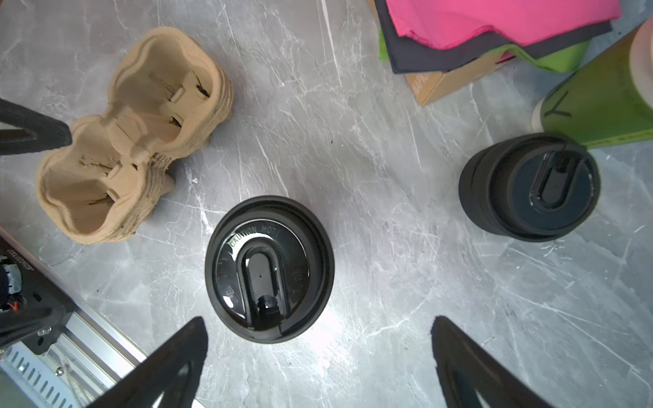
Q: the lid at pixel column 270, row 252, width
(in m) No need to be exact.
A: 0.08 metres, roughly.
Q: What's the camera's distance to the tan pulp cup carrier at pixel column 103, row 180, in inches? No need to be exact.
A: Estimated at 10 inches.
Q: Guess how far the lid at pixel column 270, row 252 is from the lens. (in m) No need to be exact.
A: 0.14 metres, roughly.
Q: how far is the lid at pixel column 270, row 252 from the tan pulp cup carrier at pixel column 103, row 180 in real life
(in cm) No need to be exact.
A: It's about 25 centimetres.
